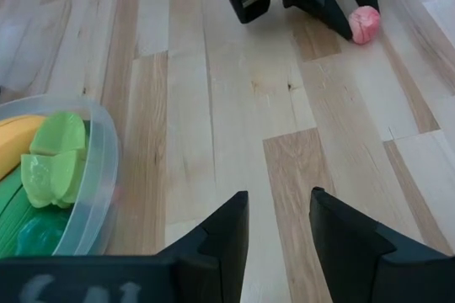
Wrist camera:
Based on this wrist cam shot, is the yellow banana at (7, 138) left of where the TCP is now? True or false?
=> true
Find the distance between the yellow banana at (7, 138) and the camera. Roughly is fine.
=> 20cm
